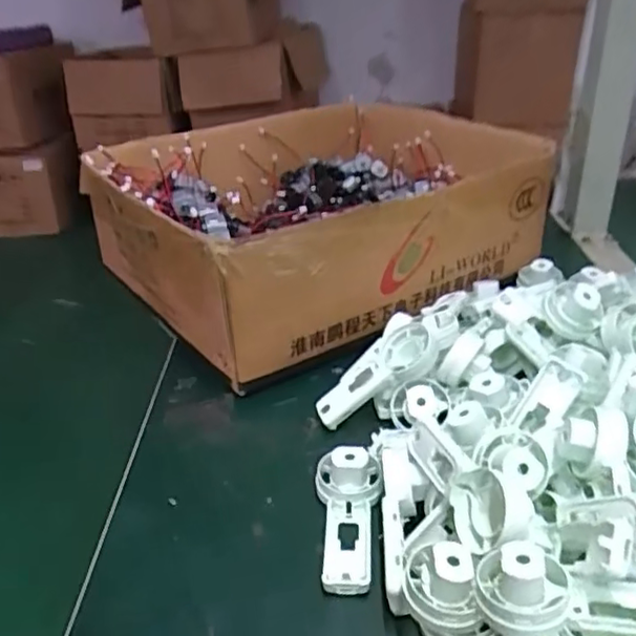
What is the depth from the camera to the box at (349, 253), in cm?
65.5
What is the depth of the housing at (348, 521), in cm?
37.1
